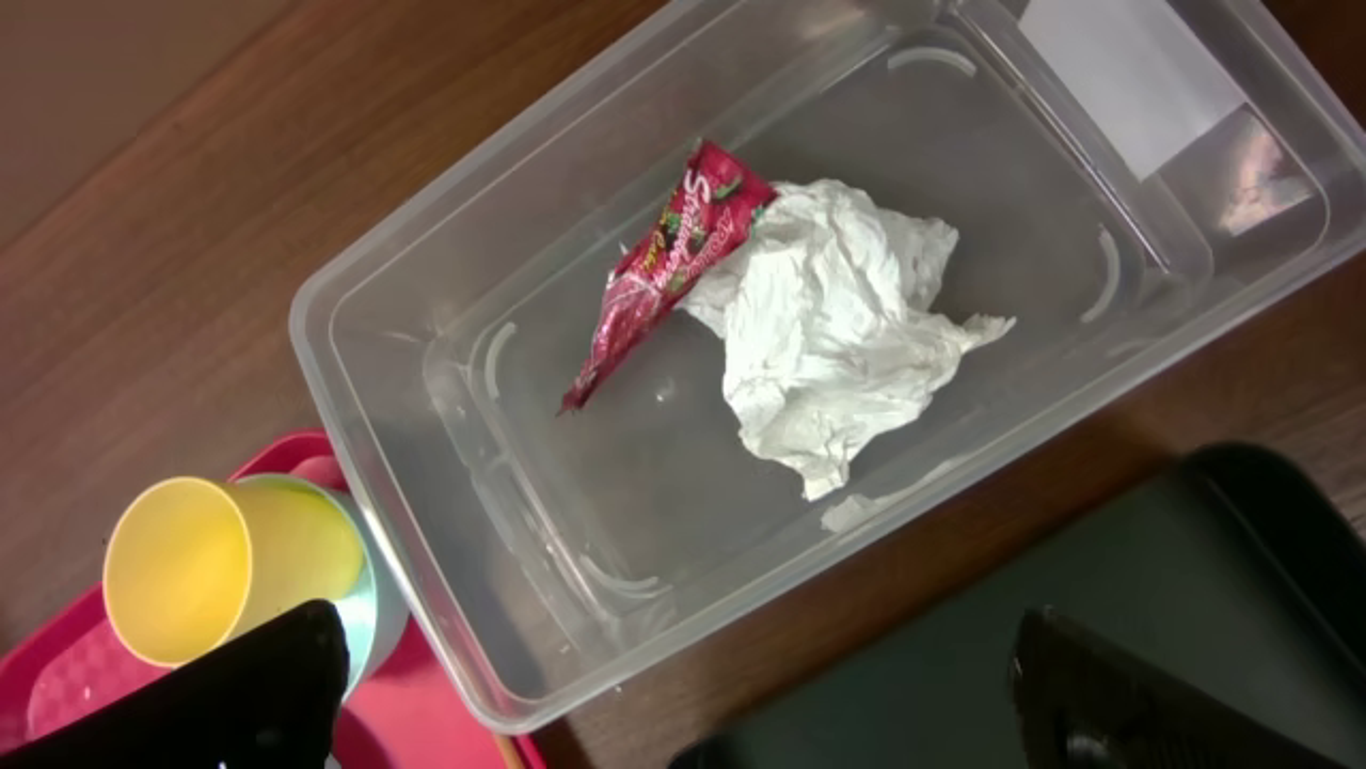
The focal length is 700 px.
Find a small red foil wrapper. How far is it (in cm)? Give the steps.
Location: (718, 199)
Endpoints: (573, 408), (742, 164)
Size in pixels = √((742 − 573)² + (408 − 164)²) = 297 px
Actual size ≈ 13.3 cm
Depth = focal length × actual size ÷ size in pixels = 700 × 13.3 ÷ 297 = 31.3 cm
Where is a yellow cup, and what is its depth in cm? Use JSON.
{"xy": [225, 552], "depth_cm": 30.7}
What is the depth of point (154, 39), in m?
0.431
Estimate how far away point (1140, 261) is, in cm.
28.9
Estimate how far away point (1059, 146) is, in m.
0.301
